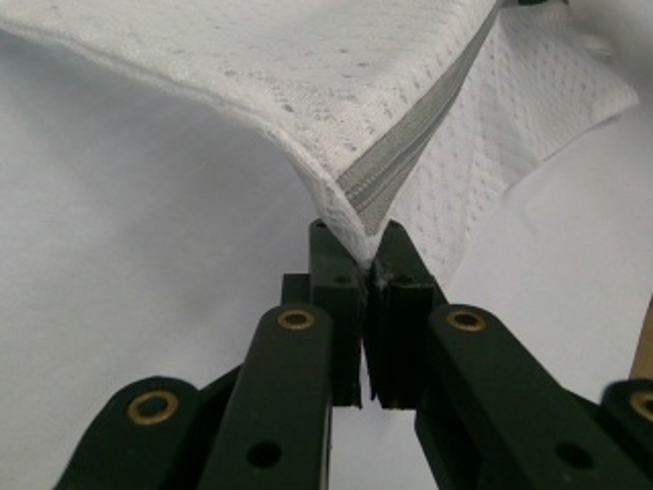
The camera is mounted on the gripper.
**Distance of pixel (194,352) relative to pixel (441,452)? Measure in centimetres.**
about 7.2 cm

**Measure how far pixel (170,194) and pixel (64,258) are from each other. Measure in centimetres.**
about 3.3 cm

**Pixel (519,60) or pixel (360,425): which one is farther away from the camera?**
pixel (519,60)

**What depth does the camera see pixel (170,194) at? Measure in centimetres.**
about 12.8 cm

**depth check: pixel (64,258) beyond pixel (441,452)?**
yes

**What's the 3D distance pixel (360,425) to pixel (327,295)? Measure in centimetres.**
about 7.1 cm

**How far away does pixel (194,352) sit from the point where this was shot? Measure in centimetres.**
about 11.8 cm

**Depth of pixel (327,295) from the viewer? Measure in centimetres.**
about 8.0 cm

